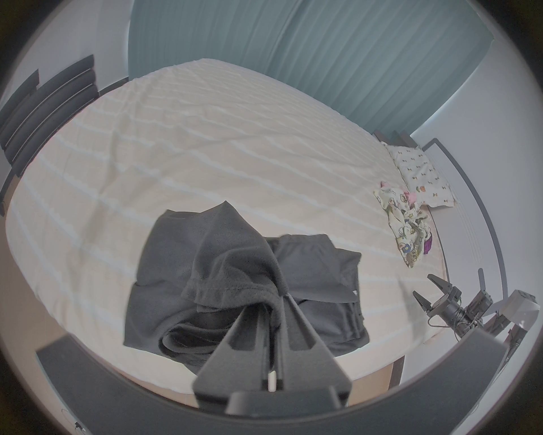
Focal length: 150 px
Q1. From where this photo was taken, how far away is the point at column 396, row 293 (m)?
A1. 0.314 m

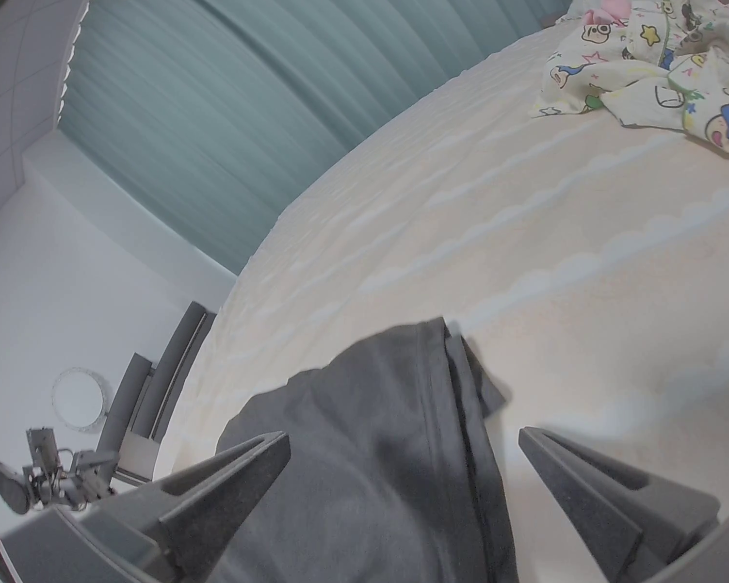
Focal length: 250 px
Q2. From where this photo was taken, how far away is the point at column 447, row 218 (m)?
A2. 0.221 m

